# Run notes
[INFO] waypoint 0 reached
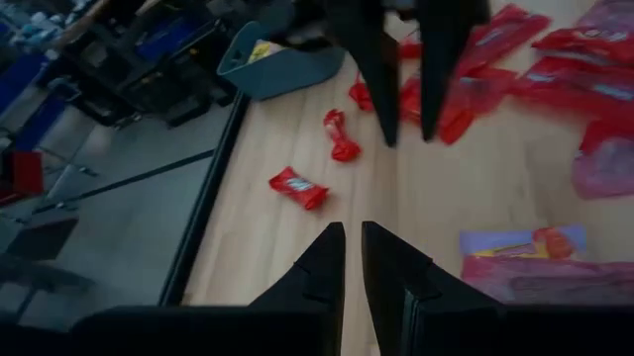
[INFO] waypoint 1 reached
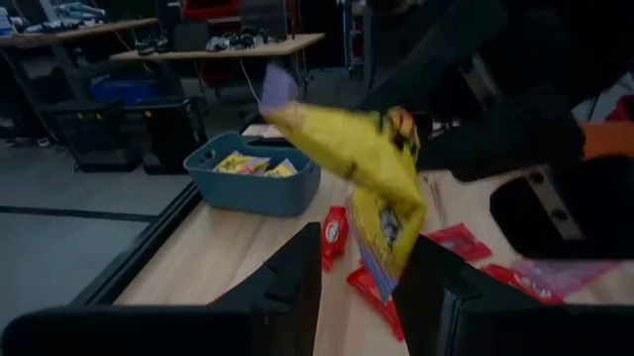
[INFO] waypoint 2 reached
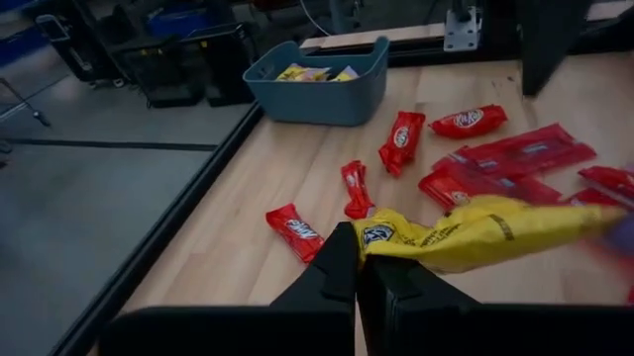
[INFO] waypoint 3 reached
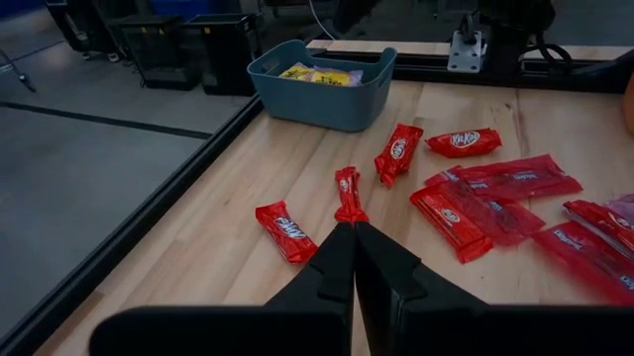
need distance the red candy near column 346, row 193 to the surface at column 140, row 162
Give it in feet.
6.3

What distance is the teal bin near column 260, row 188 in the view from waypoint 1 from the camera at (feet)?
1.5

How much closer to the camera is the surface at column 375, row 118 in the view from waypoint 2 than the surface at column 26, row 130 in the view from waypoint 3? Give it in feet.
6.3

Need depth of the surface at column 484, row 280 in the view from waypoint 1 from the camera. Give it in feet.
0.2

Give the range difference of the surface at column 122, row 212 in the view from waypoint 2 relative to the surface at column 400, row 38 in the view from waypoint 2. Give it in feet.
3.9

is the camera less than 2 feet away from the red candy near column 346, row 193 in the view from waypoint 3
yes

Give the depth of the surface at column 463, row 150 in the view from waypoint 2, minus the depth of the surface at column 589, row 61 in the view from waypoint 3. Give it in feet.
-0.4

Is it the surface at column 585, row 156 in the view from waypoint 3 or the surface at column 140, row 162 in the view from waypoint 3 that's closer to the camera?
surface at column 585, row 156 in the view from waypoint 3

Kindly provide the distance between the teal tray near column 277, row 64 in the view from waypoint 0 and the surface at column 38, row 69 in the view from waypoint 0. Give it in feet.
13.7

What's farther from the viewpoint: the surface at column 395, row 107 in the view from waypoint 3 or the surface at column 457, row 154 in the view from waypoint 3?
surface at column 395, row 107 in the view from waypoint 3

